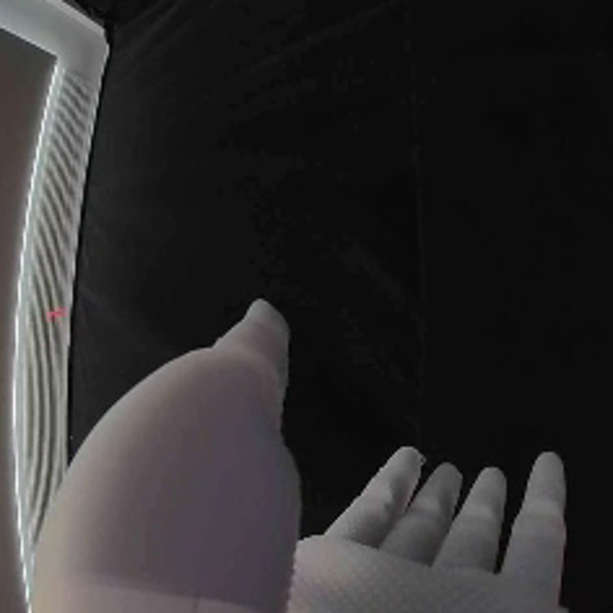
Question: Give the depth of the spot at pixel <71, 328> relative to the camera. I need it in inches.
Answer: About 47.4 in.

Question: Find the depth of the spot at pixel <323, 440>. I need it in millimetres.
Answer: It's roughly 633 mm from the lens.

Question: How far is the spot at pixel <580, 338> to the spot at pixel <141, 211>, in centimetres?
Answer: About 113.2 cm.

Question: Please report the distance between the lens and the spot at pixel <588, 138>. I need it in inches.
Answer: I'd estimate 18.2 in.

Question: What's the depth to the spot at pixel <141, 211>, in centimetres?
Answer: Roughly 103.2 cm.

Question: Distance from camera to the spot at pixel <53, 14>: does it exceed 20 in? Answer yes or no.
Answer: Yes

